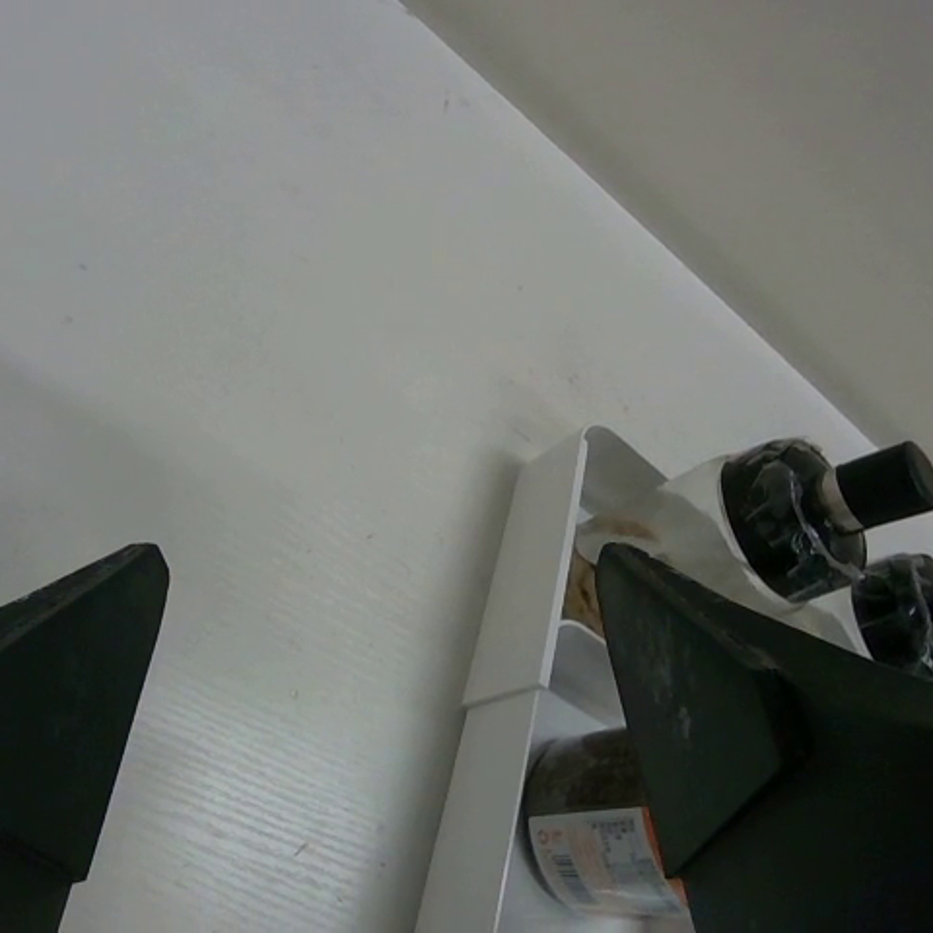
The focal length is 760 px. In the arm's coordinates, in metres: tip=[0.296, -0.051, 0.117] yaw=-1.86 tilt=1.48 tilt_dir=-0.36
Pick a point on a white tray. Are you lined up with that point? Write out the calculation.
White tray: pixel (539, 681)
Where the gripper would land, going straight down: (172, 691)
Gap right in the image: about 0.106 m
Gap up in the image: about 0.011 m
Image right, in the arm's axes = (cos(yaw), sin(yaw)) = (cos(-1.86), sin(-1.86)) = (-0.285, -0.958)
Image up, in the arm's axes = (-sin(yaw), cos(yaw)) = (0.958, -0.285)
Move = gap right * image right + gap up * image up = 0.106 * (-0.285, -0.958) + 0.011 * (0.958, -0.285) = (-0.020, -0.105) m
Target = tip + move = (0.296, -0.051) + (-0.020, -0.105) = (0.276, -0.156) m
Length of the move = sqrt((-0.020)^2 + (-0.105)^2) = 0.107 m
Lined up (within 0.02 m)? 0.107 >= 0.02, so no
